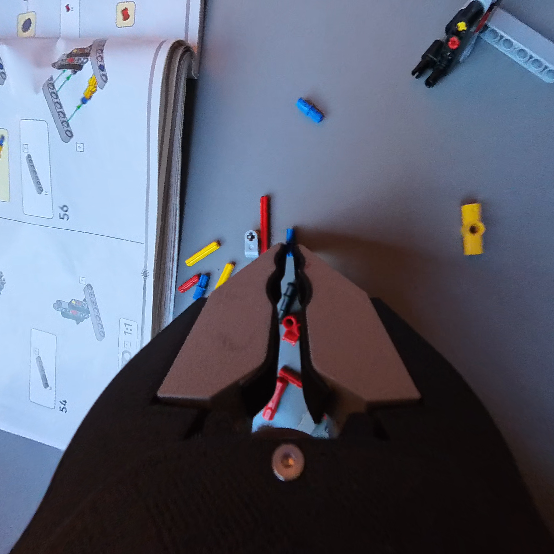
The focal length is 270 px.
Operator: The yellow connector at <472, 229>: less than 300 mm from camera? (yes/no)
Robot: Yes.
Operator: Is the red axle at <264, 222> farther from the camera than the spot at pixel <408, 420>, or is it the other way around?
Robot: The red axle at <264, 222>.
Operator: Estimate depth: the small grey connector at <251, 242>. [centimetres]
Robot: Approximately 15.3 cm.
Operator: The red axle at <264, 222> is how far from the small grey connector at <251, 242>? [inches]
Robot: Approximately 0.5 in.
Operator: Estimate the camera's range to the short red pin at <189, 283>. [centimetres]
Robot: Approximately 16.8 cm.
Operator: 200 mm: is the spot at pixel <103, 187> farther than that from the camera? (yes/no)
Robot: No.
